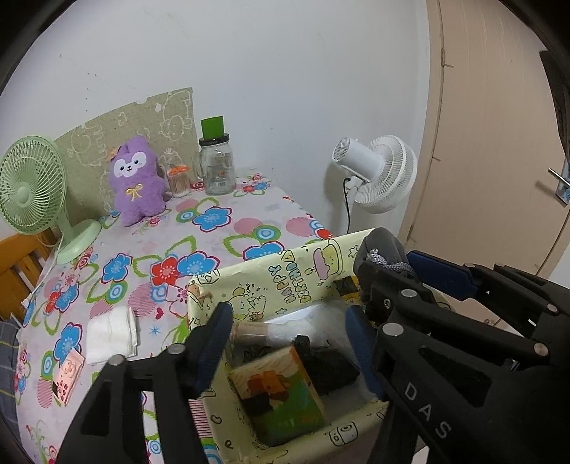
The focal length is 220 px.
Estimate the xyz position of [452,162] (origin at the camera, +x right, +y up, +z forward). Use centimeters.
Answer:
(77.8, 41.0, 75.8)

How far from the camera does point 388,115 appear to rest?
74.1cm

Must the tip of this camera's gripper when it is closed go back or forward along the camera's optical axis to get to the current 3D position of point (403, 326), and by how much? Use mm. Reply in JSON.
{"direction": "back", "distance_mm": 69}

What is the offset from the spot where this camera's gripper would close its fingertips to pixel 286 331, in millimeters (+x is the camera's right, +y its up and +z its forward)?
(0, -47, 78)

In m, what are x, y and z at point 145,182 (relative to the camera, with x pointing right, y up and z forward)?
(-0.323, 0.152, 0.408)

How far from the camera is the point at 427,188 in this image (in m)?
0.956

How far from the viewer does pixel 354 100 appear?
64.2 cm

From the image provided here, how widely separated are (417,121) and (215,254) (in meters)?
1.123

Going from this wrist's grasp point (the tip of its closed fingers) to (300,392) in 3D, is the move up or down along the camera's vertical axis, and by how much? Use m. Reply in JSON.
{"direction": "down", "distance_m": 0.070}

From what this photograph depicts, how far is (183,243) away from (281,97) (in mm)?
509

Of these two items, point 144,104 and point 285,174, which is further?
point 285,174

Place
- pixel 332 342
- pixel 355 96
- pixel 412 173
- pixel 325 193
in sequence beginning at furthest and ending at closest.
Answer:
1. pixel 325 193
2. pixel 355 96
3. pixel 412 173
4. pixel 332 342

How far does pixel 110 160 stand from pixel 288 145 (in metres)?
0.537

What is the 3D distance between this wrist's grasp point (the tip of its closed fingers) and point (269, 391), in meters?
0.071

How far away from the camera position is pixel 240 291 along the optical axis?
192 millimetres

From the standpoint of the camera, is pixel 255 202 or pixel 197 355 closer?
pixel 197 355

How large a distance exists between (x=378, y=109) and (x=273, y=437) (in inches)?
39.27

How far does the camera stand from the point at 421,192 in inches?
39.28

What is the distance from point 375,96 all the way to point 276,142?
468 millimetres

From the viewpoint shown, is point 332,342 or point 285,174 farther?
point 285,174

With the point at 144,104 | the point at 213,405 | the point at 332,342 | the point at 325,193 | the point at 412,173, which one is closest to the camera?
the point at 213,405

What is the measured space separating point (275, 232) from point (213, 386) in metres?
0.296

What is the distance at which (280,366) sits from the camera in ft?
0.474

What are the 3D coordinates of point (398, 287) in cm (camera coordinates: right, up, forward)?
(5.4, -1.9, 9.7)

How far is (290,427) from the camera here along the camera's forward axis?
0.419 ft

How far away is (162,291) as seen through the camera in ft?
0.915

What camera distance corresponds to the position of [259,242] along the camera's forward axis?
361 mm
